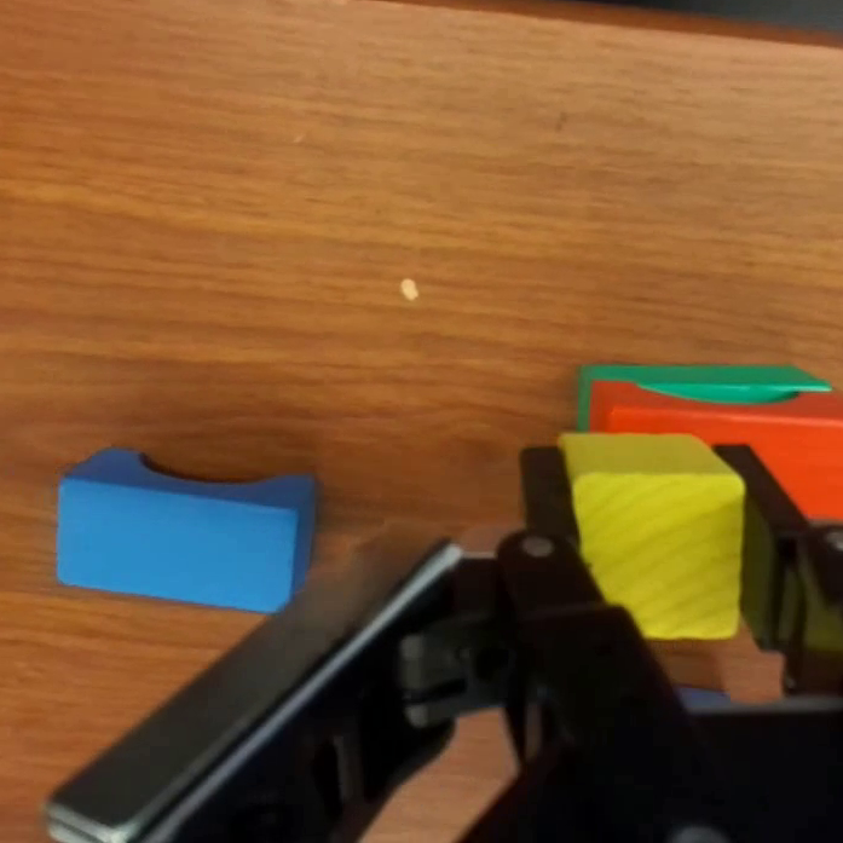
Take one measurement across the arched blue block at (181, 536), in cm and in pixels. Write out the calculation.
Physical size ≈ 3.1 cm
Endpoints: (173, 598), (190, 480)
Size in the image = sqrt((190 - 173)^2 + (598 - 480)^2) = 119 px
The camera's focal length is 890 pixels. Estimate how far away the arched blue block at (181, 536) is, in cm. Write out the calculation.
Distance = focal length * physical size / size in the image = 890 * 3.1 / 119 = 23.2 cm
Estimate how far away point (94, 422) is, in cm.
24.8
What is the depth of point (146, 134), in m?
0.231
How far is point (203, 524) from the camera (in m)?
0.224
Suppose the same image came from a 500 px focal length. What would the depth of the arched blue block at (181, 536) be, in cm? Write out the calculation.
Distance = focal length * physical size / size in the image = 500 * 3.1 / 119 = 13.0 cm
